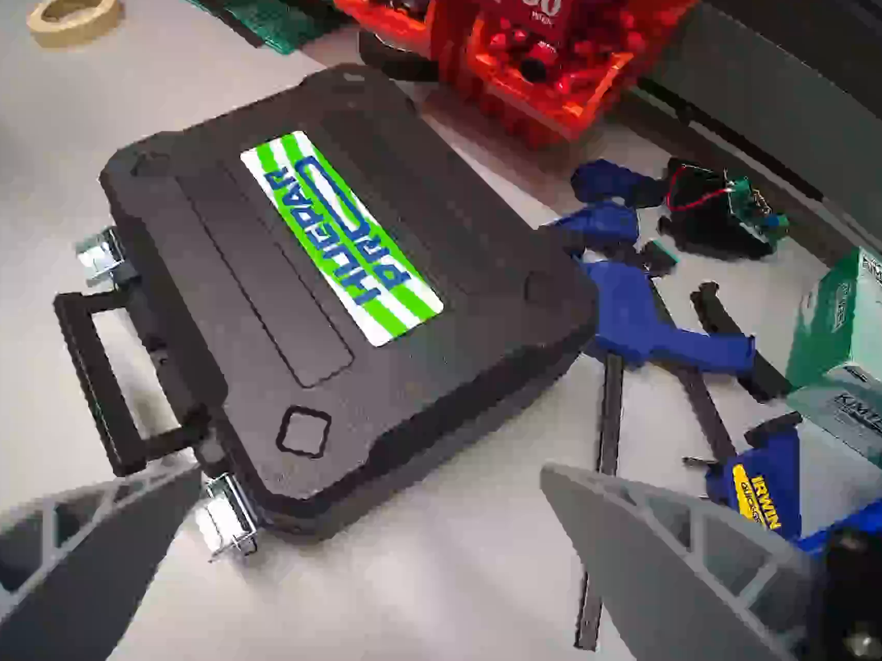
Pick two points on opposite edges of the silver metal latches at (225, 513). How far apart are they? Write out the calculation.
Physical size ≈ 3.9 cm
Edge pixels: (222, 473), (229, 549)
Size in pixels = √((229 − 222)² + (549 − 473)²) = 76 px
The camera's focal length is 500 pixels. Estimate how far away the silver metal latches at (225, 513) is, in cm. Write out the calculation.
Distance = focal length × physical size ÷ size in pixels = 500 × 3.9 ÷ 76 = 25.7 cm
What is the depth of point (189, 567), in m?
0.293
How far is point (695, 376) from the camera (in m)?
0.344
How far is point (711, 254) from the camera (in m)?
0.414
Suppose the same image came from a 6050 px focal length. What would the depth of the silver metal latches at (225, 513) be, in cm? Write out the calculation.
Distance = focal length × physical size ÷ size in pixels = 6050 × 3.9 ÷ 76 = 310.5 cm
